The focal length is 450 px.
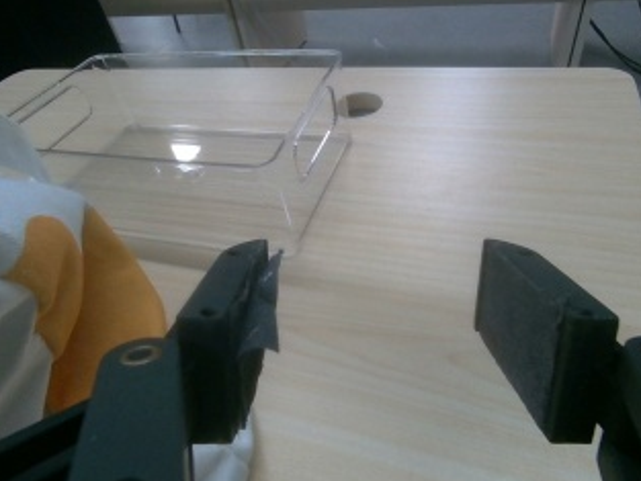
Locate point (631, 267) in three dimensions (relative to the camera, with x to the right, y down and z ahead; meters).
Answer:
(0.188, 0.016, 0.262)

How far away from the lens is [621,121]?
1.188ft

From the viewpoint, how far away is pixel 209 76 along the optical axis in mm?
549

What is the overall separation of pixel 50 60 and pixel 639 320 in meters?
1.705

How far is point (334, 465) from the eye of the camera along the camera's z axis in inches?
8.35

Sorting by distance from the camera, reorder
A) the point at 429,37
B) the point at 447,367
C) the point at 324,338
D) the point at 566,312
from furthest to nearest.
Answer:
the point at 429,37 > the point at 324,338 > the point at 447,367 > the point at 566,312

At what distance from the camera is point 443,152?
0.369 metres

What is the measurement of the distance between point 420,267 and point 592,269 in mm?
103

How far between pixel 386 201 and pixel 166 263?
0.552 ft

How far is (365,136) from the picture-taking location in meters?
0.405

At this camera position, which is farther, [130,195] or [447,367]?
[130,195]

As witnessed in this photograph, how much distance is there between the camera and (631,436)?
0.062 metres

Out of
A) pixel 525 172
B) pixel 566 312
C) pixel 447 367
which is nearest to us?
pixel 566 312

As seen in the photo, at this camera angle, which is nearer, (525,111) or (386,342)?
(386,342)

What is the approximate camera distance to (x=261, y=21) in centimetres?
177.3

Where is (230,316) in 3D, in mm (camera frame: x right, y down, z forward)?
(-14, 12, 71)

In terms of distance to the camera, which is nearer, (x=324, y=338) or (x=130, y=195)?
(x=324, y=338)

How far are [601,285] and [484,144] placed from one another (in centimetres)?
15.8

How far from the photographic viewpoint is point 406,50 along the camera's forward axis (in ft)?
6.557

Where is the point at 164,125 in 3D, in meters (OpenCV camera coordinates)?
(-0.165, -0.122, 0.479)

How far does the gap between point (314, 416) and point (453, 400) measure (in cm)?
7.2

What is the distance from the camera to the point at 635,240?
0.902 feet

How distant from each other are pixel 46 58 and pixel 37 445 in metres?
1.717
